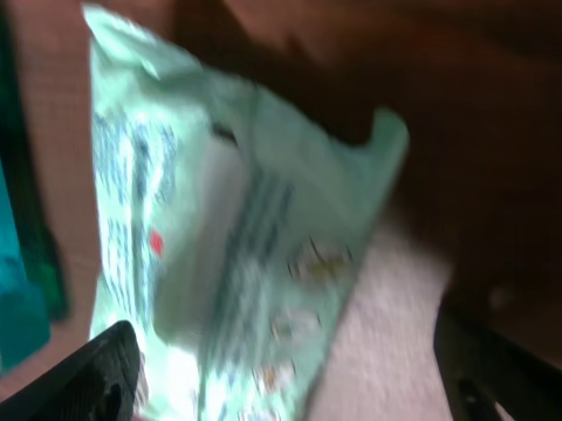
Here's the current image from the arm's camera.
farthest of point x=64, y=27 and point x=11, y=331 = point x=11, y=331
distance to point x=1, y=400 minus distance to point x=386, y=46 (inches) = 5
viewer distance to point x=83, y=295 (inches) = 6
viewer distance to point x=323, y=311 (inches) = 4
point x=33, y=135 range from camera (inches) = 5
Euclidean point x=33, y=135–point x=1, y=400 (inches) = 7
measured distance point x=11, y=331 to point x=323, y=311 (inches) = 5
range point x=386, y=46 to point x=83, y=295 (inches) = 6
